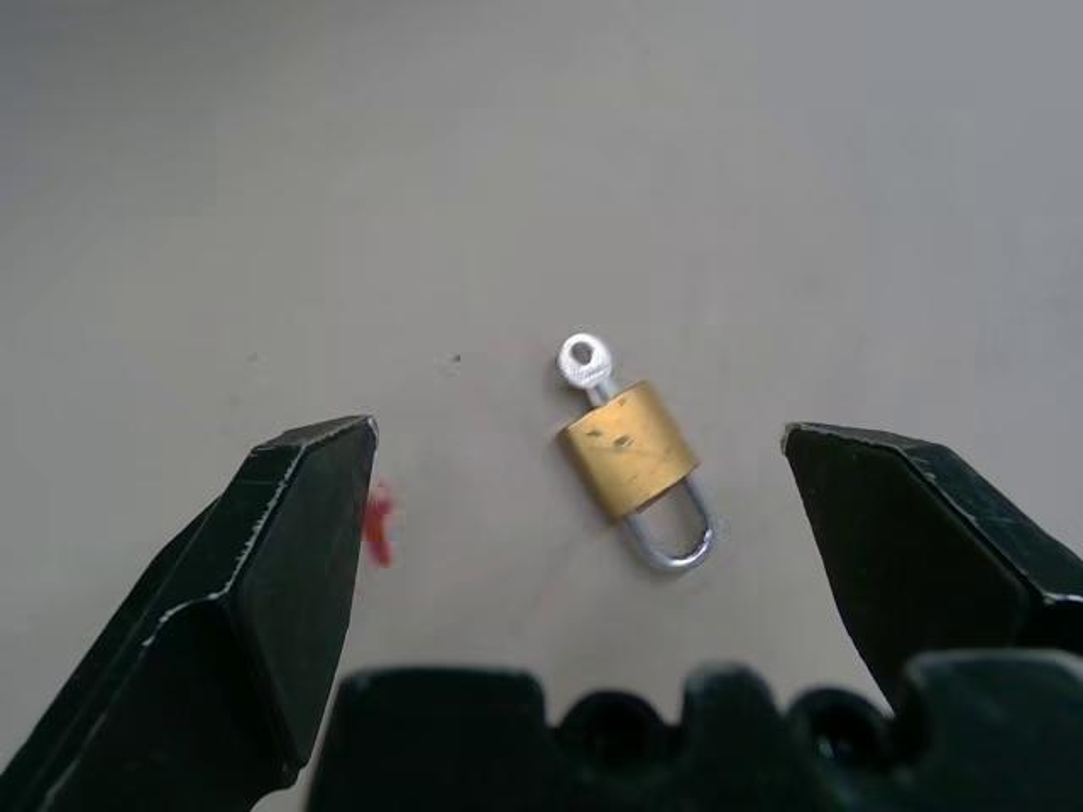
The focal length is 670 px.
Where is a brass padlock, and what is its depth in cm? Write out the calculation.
Pixel: (630, 449)
Opposite edges: (563, 344), (699, 564)
Size in the image = sqrt((699 - 563)^2 + (564 - 344)^2) = 259 px
Physical size: about 5.7 cm
Distance = focal length * physical size / size in the image = 670 * 5.7 / 259 = 14.7 cm
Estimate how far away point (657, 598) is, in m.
0.14
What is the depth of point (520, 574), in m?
0.14
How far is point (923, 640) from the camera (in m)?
0.07
